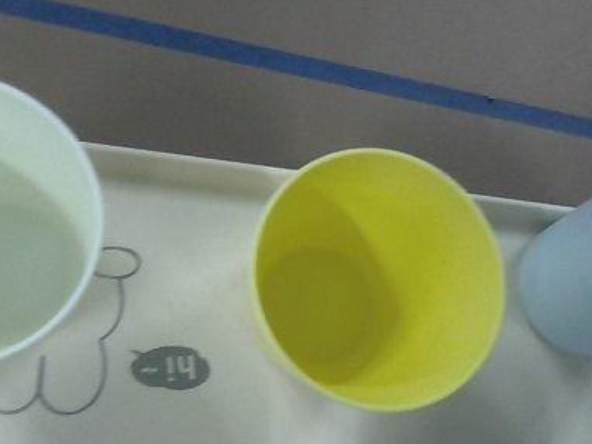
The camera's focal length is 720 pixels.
The depth of pixel column 33, row 20 is 288 millimeters.
In this photo, of pixel column 481, row 443 and pixel column 586, row 100, the more distant one is pixel column 586, row 100.
From the camera's viewpoint, the closer of pixel column 88, row 364 and pixel column 418, row 136 is pixel column 88, row 364.
The range from the camera to pixel column 238, row 380 is 270 millimeters.
